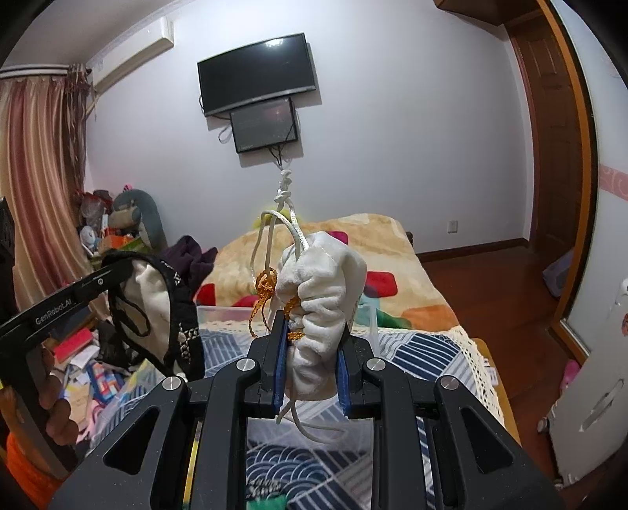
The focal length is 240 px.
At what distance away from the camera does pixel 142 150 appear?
1.401 meters

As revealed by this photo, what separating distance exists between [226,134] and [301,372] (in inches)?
64.64

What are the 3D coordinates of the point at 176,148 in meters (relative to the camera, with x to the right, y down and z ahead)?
(-0.928, -0.800, 1.408)

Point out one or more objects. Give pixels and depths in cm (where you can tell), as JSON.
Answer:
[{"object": "white knotted rope", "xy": [285, 196]}, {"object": "blue patterned cloth", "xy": [271, 463], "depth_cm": 17.7}, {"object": "clear plastic box", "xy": [228, 314]}, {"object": "white plush drawstring pouch", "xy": [320, 290], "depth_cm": 9.5}]

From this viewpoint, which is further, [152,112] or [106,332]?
[152,112]

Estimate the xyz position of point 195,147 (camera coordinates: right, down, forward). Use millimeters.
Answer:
(-766, -780, 1412)

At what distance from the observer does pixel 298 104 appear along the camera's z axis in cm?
128.9

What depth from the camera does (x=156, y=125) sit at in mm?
1326

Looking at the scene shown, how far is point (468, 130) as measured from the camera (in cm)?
125.2

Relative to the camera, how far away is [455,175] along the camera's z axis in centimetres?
141.1

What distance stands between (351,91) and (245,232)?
120.1 cm

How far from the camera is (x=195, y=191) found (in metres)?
1.543

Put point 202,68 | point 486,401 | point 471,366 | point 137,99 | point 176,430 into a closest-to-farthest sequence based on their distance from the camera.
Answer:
1. point 176,430
2. point 486,401
3. point 471,366
4. point 202,68
5. point 137,99

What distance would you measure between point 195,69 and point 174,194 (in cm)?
95.4

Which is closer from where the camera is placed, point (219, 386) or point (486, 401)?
point (219, 386)

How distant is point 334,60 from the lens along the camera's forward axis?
114.3 centimetres

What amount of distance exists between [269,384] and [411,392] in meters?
0.045

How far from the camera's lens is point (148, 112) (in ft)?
4.189
